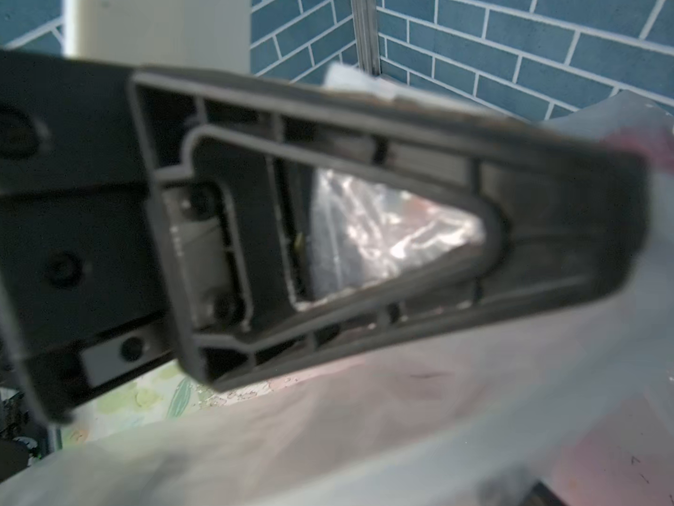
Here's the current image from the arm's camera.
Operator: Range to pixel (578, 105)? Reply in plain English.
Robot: The depth of pixel (578, 105) is 43.7 cm.
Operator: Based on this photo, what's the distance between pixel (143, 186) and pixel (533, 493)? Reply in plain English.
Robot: Pixel (533, 493) lies at a distance from pixel (143, 186) of about 10.1 cm.
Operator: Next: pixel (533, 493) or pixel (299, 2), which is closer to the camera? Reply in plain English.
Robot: Between pixel (299, 2) and pixel (533, 493), the nearer to the camera turns out to be pixel (533, 493).
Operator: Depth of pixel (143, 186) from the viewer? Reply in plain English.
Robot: The range from the camera to pixel (143, 186) is 6.7 cm.
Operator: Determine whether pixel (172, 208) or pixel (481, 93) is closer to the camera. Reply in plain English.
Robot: Depth-wise, of pixel (172, 208) and pixel (481, 93), the nearer is pixel (172, 208).
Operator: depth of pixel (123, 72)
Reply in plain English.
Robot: Pixel (123, 72) sits 6.4 cm from the camera.
